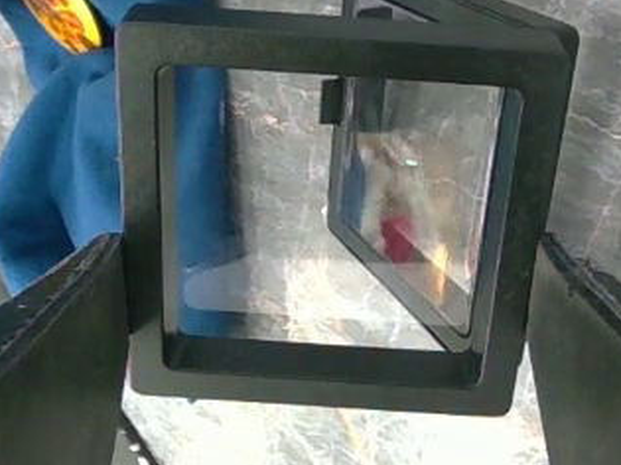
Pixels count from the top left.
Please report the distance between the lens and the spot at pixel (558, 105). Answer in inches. 5.1 in
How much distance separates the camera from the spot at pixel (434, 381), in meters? 0.154 m
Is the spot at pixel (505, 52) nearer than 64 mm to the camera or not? no
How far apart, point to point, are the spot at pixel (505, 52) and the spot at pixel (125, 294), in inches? 2.7 in
